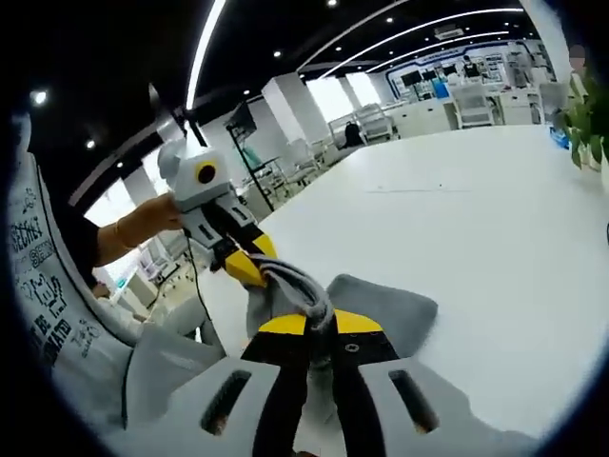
what is distance of point (312,120) to the camera
(Unit: cm) A rough figure will do. Use a full sentence. -> The depth of point (312,120) is 431cm.
Is it point (373,130) or point (472,314) that's closer to the camera? Use a full sentence. -> In the depth comparison of point (373,130) and point (472,314), the closer one is point (472,314).
Give the depth of point (206,235) relative to the camera. (Unit: cm) A rough figure will do. Use a full sentence. -> Seen from the camera, point (206,235) lies at a depth of 20cm.
How far from the camera would you say point (374,318) is in cm? A rough figure will do. Use a full sentence. -> The depth of point (374,318) is 25cm.
How much greater is the camera distance to point (253,90) than to point (360,339) in cm? A rough figure will do. Use a full sentence. -> The range offset of point (253,90) beyond point (360,339) is 408cm.
Any idea how far point (472,314) is from point (360,339) in cm? A rough figure will do. Use a full sentence. -> The vector from point (472,314) to point (360,339) has a length of 21cm.
Taking depth into account, what's the distance between point (373,130) and point (374,318) in cm? A rough figure will do. Use a full sentence. -> The distance separating point (373,130) and point (374,318) is roughly 301cm.
